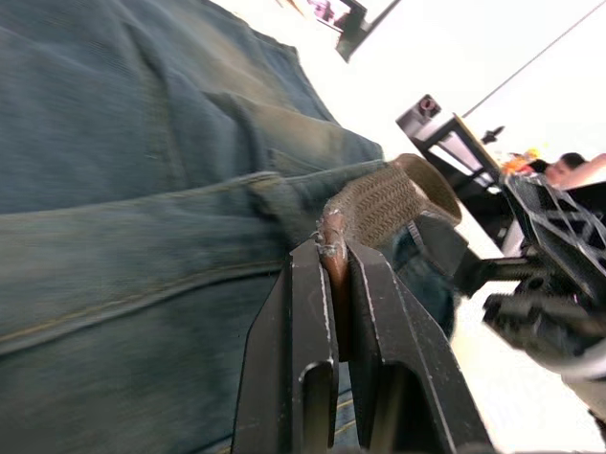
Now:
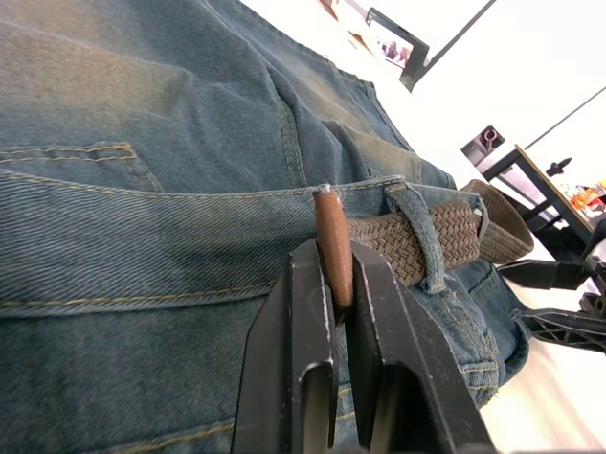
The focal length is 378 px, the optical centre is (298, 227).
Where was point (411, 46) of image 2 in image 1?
[347, 8]
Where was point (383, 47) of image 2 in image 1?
[317, 7]
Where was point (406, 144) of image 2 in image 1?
[329, 116]
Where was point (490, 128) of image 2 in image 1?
[427, 97]
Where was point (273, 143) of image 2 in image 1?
[131, 125]
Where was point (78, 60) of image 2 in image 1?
out of view
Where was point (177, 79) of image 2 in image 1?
out of view
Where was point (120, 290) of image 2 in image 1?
out of view
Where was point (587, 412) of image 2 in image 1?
[502, 394]
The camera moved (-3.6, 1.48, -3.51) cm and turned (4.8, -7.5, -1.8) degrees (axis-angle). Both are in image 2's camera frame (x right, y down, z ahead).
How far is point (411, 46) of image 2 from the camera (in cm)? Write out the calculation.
Match in image 1: (347, 8)
Lens distortion: small
Without the rotation = (347, 8) rotated by (-4.8, 7.5, 1.8) degrees = (402, 46)
Shift in x = 402 - 411 = -9 px, too small to triangulate
Estimated depth ~ 97.7 cm
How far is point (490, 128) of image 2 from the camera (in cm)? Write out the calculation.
Match in image 1: (427, 97)
Lens distortion: small
Without the rotation = (427, 97) rotated by (-4.8, 7.5, 1.8) degrees = (485, 130)
Shift in x = 485 - 490 = -5 px, too small to triangulate
Estimated depth ~ 102.4 cm
